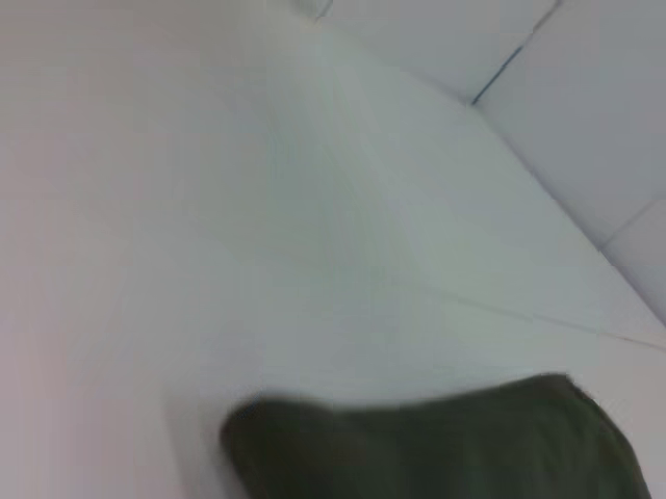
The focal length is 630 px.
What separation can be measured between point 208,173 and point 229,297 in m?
0.124

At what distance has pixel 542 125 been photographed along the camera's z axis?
3.463ft

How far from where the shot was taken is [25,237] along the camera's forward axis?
1.000 feet

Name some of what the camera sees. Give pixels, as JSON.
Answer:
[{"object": "shirt", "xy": [437, 448]}]

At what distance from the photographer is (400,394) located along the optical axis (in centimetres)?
38.2

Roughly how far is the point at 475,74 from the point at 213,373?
36.60 inches

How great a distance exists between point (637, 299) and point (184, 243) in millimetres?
715

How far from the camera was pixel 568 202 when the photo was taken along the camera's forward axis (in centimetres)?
100.3

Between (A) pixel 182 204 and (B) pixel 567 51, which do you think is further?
(B) pixel 567 51

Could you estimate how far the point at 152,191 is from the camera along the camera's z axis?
1.285ft

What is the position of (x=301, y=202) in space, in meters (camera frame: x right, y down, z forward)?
(-0.019, -0.041, 0.498)

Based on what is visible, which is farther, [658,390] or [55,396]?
[658,390]

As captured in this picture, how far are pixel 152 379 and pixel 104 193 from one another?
129 mm

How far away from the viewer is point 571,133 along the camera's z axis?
1.015 m

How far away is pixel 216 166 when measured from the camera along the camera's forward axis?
461 millimetres

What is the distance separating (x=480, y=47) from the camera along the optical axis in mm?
1060

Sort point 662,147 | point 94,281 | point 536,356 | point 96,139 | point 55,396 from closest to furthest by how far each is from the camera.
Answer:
point 55,396 → point 94,281 → point 96,139 → point 536,356 → point 662,147

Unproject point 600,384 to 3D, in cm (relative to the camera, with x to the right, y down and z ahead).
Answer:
(24.7, 11.8, 57.5)
